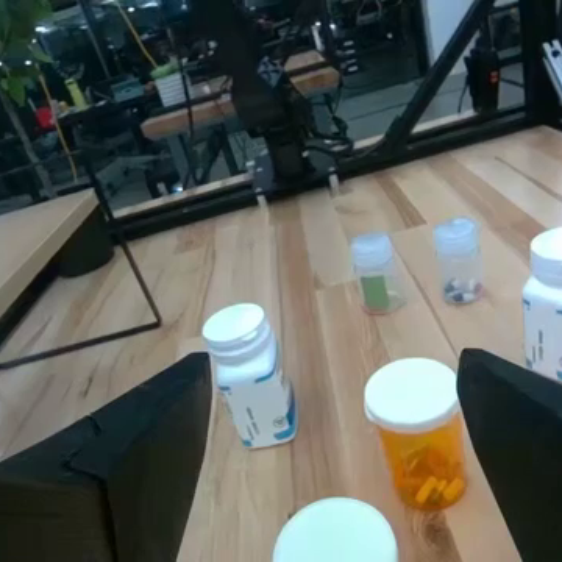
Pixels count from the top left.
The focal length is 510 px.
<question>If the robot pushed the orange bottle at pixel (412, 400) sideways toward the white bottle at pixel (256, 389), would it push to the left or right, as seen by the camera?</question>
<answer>left</answer>
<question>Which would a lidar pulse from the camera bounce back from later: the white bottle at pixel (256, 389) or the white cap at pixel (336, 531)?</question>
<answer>the white bottle</answer>
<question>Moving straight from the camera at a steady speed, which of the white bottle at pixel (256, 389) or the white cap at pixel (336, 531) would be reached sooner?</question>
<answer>the white cap</answer>
